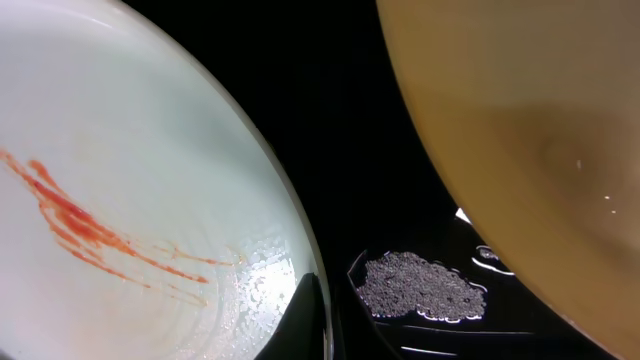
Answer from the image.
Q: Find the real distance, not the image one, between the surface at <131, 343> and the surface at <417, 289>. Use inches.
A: That's roughly 4.1 in.
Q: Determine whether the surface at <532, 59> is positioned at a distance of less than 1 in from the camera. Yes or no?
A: no
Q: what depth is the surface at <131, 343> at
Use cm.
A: Its depth is about 11.8 cm.
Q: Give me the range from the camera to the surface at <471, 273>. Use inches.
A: It's roughly 3.7 in from the lens.
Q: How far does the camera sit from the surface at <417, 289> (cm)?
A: Its depth is about 10.1 cm.
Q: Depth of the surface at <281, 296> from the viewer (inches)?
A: Close to 4.1 in.
